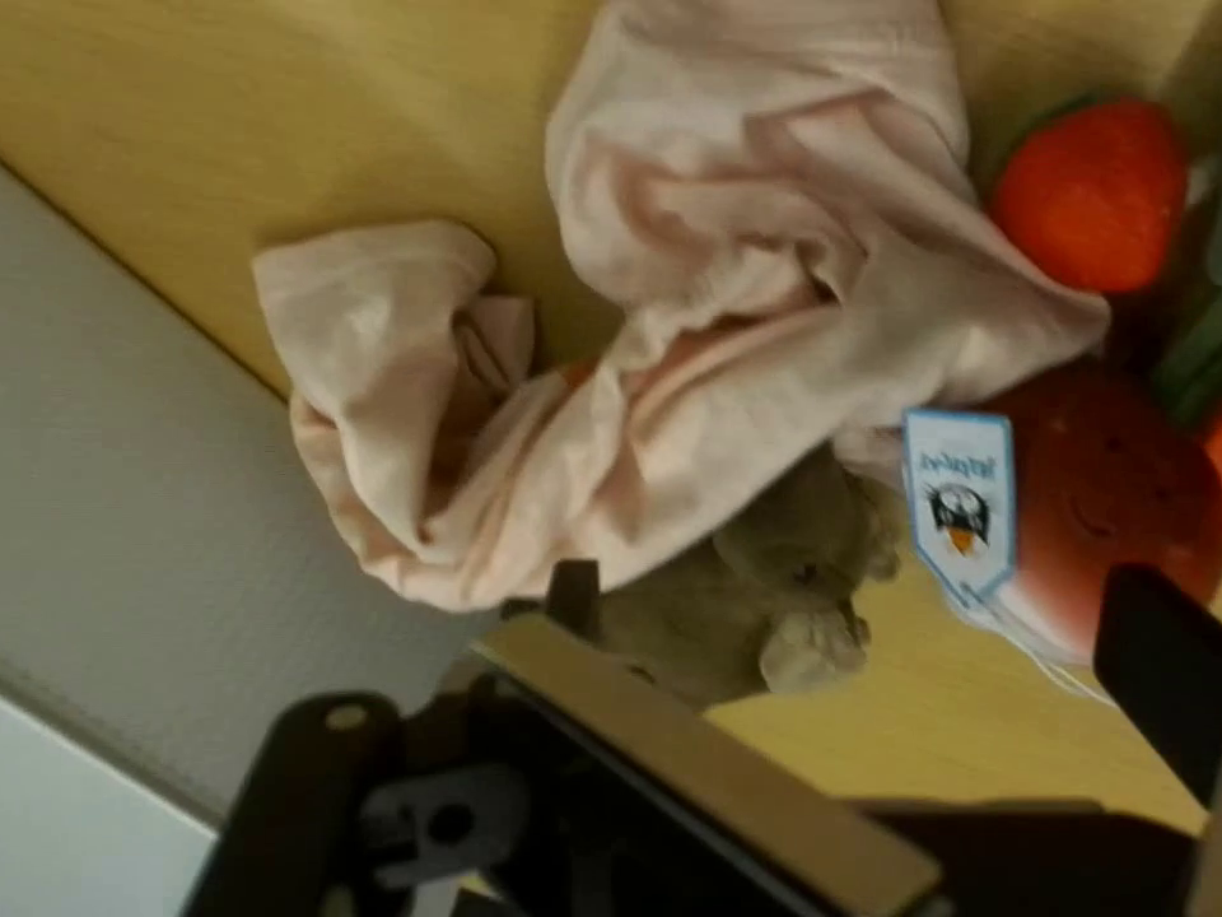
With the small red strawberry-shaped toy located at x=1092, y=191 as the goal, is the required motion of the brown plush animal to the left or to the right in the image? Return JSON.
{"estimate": "right"}
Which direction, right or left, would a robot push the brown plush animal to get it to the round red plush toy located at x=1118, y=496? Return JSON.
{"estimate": "right"}
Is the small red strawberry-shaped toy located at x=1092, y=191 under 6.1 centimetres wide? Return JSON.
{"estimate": true}
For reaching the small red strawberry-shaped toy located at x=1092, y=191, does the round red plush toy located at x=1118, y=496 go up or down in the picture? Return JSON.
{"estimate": "up"}
